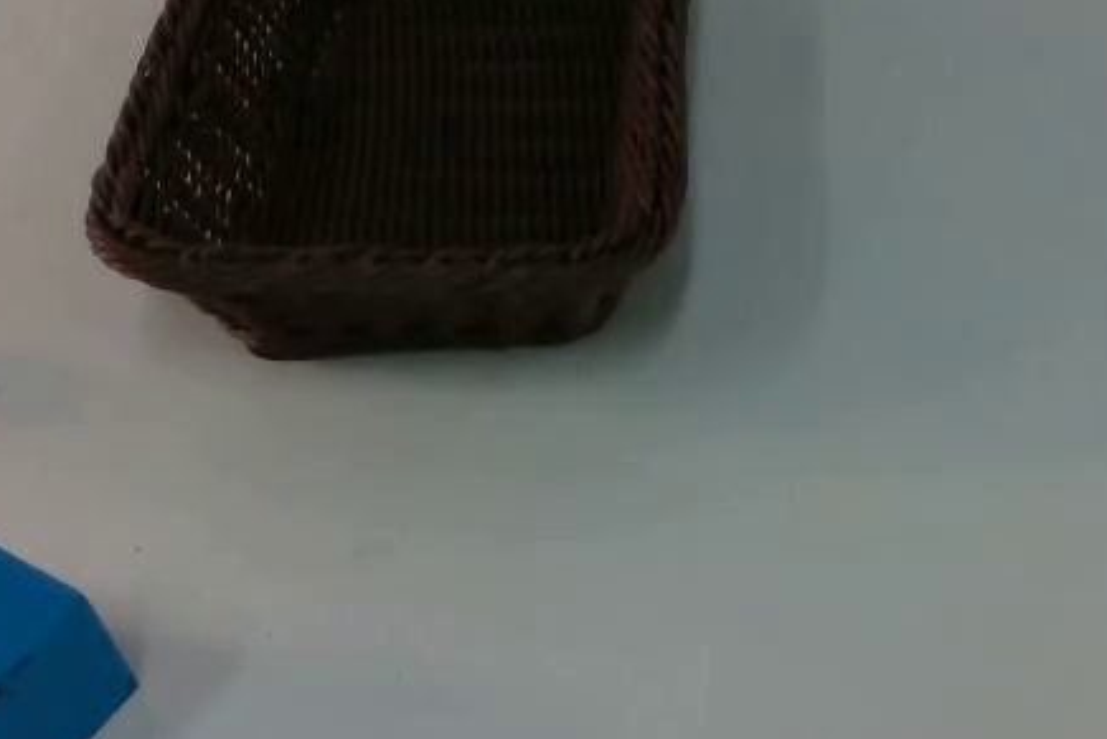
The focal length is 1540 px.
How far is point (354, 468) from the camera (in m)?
0.53
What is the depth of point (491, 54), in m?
0.67
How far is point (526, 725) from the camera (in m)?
0.46
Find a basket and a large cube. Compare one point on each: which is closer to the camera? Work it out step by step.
Basket: pixel (407, 74), depth ~ 66.5 cm
Large cube: pixel (1, 669), depth ~ 41.9 cm
Comparison: 41.9 < 66.5
Answer: large cube
